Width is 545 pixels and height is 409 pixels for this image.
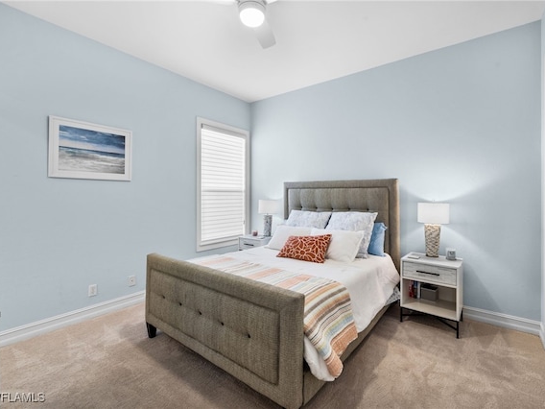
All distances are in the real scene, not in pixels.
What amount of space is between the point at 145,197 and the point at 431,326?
338 cm

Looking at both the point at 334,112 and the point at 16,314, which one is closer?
the point at 16,314

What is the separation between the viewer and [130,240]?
3.26 m

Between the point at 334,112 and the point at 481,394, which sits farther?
the point at 334,112

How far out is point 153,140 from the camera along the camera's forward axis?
3.45 m

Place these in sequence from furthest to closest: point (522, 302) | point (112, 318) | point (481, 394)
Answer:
point (112, 318)
point (522, 302)
point (481, 394)

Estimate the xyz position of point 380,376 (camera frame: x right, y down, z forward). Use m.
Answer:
(0.76, 1.20, 1.90)

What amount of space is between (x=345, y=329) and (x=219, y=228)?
280cm

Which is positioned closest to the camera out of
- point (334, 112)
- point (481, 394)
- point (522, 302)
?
point (481, 394)

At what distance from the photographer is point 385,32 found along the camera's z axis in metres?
2.60

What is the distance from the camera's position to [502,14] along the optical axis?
2.32 metres

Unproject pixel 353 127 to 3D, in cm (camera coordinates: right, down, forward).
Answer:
(105, -99, 353)

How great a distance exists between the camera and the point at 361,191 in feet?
10.9

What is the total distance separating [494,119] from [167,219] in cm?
376

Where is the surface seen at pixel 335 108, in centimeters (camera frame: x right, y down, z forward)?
(85, -128, 369)

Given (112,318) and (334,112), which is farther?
(334,112)

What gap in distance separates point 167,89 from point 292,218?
226 cm

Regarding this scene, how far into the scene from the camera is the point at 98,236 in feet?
9.85

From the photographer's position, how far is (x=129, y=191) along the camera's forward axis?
10.6ft

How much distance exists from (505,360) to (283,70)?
142 inches

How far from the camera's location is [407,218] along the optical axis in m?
3.11

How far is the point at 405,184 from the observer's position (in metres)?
3.12

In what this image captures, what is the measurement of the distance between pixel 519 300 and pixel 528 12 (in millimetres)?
2559
